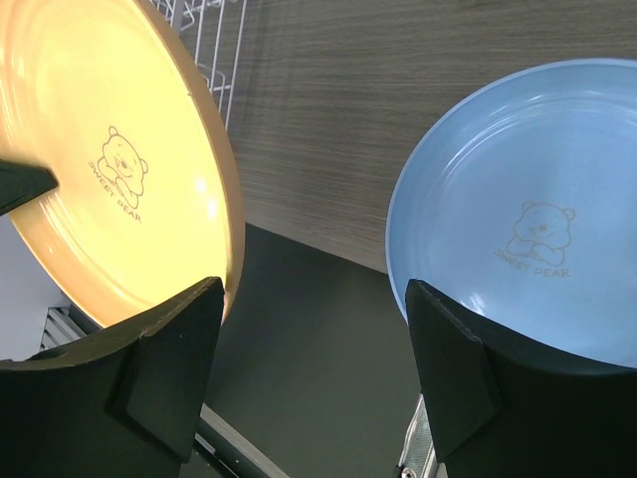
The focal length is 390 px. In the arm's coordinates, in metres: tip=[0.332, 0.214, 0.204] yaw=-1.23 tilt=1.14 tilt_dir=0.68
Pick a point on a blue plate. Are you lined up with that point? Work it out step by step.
Blue plate: at (528, 249)
Where the gripper would land if it went straight down: (458, 292)
Gap right in the image ≈ 0.054 m
Gap up in the image ≈ 0.026 m
Image right, in the arm's axes = (cos(yaw), sin(yaw)) = (cos(-1.23), sin(-1.23)) = (0.334, -0.942)
Image up, in the arm's axes = (-sin(yaw), cos(yaw)) = (0.942, 0.334)
Move = gap right * image right + gap up * image up = 0.054 * (0.334, -0.942) + 0.026 * (0.942, 0.334) = (0.043, -0.042) m
Goal = tip + move = (0.332, 0.214) + (0.043, -0.042) = (0.375, 0.172) m
Distance to move = sqrt(0.043^2 + (-0.042)^2) = 0.060 m
Lined up (within 0.02 m)? 0.060 >= 0.02, so no
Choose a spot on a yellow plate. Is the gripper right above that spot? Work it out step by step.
Yellow plate: at (109, 169)
Where the gripper would land if it went straight down: (458, 292)
Gap right in the image ≈ -0.121 m
Gap up in the image ≈ 0.064 m
Image right, in the arm's axes = (cos(yaw), sin(yaw)) = (cos(-1.23), sin(-1.23)) = (0.334, -0.942)
Image up, in the arm's axes = (-sin(yaw), cos(yaw)) = (0.942, 0.334)
Move = gap right * image right + gap up * image up = -0.121 * (0.334, -0.942) + 0.064 * (0.942, 0.334) = (0.020, 0.135) m
Goal = tip + move = (0.332, 0.214) + (0.020, 0.135) = (0.352, 0.349) m
Distance to move = sqrt(0.020^2 + 0.135^2) = 0.136 m
Lined up (within 0.02 m)? 0.136 >= 0.02, so no
